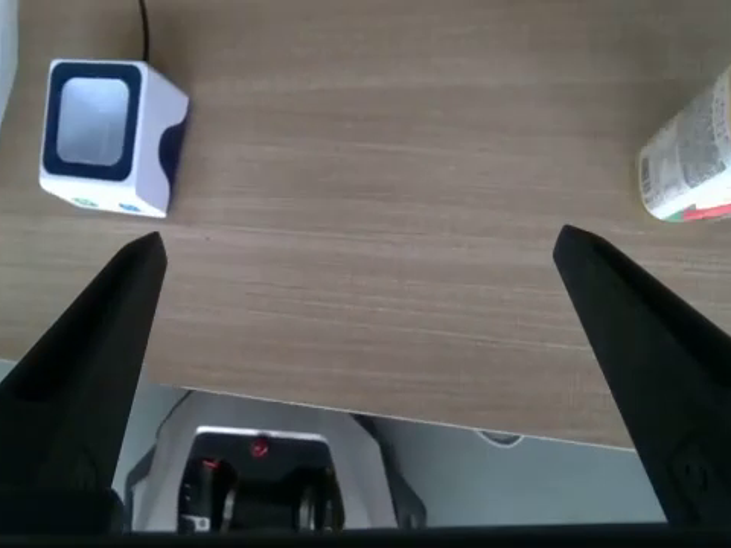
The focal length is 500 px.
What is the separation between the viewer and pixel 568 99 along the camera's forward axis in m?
0.385

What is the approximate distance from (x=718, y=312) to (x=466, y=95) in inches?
9.10

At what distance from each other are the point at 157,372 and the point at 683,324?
0.390m

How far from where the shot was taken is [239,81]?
0.428 metres

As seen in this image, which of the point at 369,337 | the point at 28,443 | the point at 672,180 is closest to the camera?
the point at 28,443

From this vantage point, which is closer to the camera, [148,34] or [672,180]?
[672,180]

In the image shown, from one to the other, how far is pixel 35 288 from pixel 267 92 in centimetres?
27.4

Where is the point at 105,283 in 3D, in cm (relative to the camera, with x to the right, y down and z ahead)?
(-5.2, 0.2, 9.7)

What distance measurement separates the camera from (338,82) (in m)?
0.414

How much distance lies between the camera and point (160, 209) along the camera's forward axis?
1.337 ft

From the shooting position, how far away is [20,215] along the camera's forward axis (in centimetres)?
44.0

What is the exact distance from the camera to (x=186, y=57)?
43.9 cm

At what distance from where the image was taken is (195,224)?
16.29 inches

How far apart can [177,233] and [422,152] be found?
21.4cm

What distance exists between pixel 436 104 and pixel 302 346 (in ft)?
0.712

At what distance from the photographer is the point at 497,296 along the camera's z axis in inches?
14.75

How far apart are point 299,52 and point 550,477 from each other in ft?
3.235

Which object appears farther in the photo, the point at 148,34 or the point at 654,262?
the point at 148,34

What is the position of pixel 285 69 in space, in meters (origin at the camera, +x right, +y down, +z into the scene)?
(-0.068, -0.176, 0.423)

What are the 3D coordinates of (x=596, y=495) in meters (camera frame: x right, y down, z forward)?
(0.466, 0.450, 1.061)

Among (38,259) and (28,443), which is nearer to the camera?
(28,443)

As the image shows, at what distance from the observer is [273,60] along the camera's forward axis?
0.426m

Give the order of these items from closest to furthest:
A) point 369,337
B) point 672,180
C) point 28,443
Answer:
point 28,443
point 672,180
point 369,337
